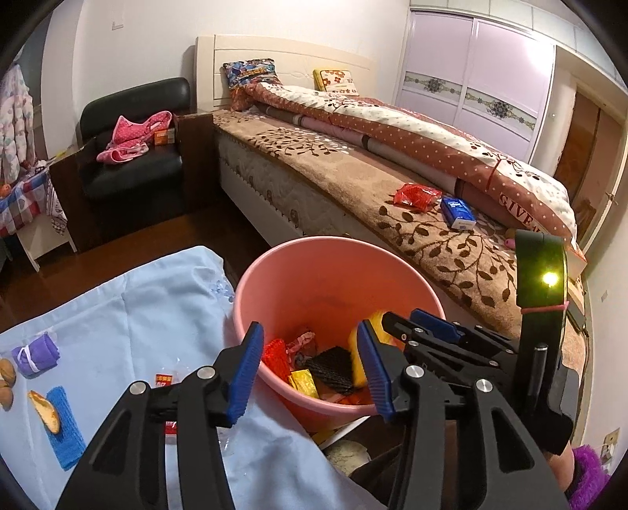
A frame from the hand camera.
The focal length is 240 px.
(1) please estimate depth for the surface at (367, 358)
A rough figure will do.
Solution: The depth is 4 in.
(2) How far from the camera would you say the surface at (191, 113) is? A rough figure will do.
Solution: Depth: 49 in.
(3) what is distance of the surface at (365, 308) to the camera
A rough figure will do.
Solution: Approximately 14 in.
